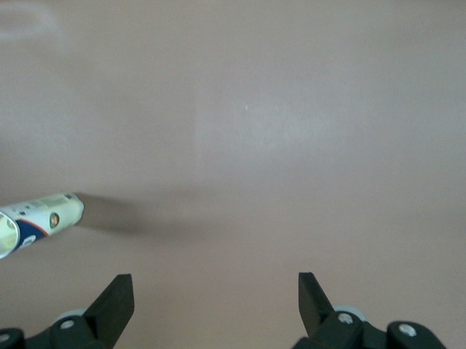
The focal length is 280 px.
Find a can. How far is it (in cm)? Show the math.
Pixel: (31, 221)
Edge pixels: (28, 201), (44, 236)
Apparent size = sqrt((44 - 28)^2 + (236 - 201)^2) = 38 px
Real size ≈ 6.6 cm
Distance = focal length * real size / apparent size = 280 * 6.6 / 38 = 48.6 cm
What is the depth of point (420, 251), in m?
0.644
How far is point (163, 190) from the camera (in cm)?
61.9
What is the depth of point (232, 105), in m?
0.609
